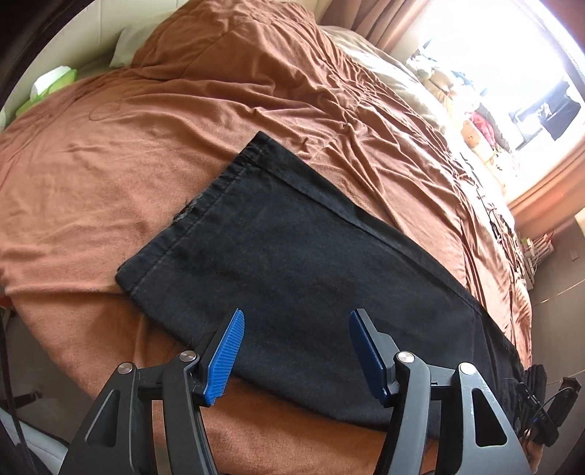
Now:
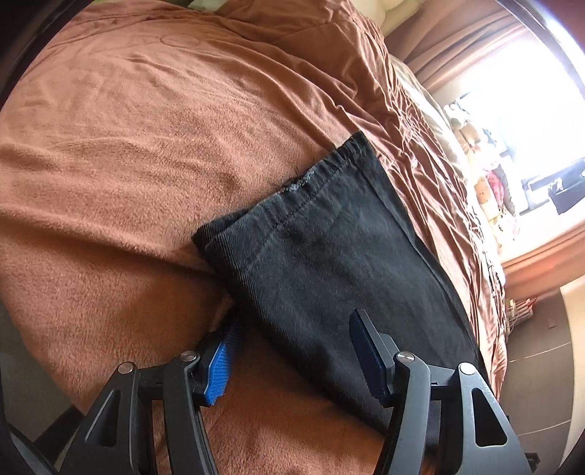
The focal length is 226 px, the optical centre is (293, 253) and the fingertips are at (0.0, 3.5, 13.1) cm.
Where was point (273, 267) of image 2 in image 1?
[160, 283]
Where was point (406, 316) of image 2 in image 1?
[323, 295]
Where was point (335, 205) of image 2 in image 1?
[226, 215]
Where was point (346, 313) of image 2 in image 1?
[234, 304]
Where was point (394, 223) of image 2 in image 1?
[316, 205]
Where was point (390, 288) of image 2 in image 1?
[295, 273]
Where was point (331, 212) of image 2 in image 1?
[220, 223]
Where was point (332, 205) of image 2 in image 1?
[223, 216]
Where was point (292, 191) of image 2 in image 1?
[179, 220]
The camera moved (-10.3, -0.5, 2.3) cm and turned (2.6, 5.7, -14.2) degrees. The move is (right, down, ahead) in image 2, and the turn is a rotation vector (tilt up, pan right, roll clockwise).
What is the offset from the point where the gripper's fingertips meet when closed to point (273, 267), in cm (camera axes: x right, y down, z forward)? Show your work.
Same point in image 1: (160, 283)
Lens distortion: too large to triangulate
Depth: about 11.1 cm
Right of the camera = (x - centre x) * depth / focal length = (273 - 293) * 11.1 / 226 = -1.0 cm
Down from the camera = (y - centre y) * depth / focal length = (267 - 253) * 11.1 / 226 = 0.7 cm
From the fingertips = (right, down, depth) - fingertips = (-1.0, 0.7, 11.1) - (0.0, 3.5, 13.1) = (-1.0, -2.8, -2.0) cm
Between the fingers? no
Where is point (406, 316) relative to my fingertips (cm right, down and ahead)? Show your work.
Same point in image 1: (323, 295)
Lens distortion: too large to triangulate
Depth: about 18.2 cm
Right of the camera: about 10.3 cm
Down from the camera: about 5.7 cm
From the fingertips = (right, down, depth) - fingertips = (10.3, 5.7, 18.2) - (0.0, 3.5, 13.1) = (10.3, 2.2, 5.1) cm
Between the fingers? no
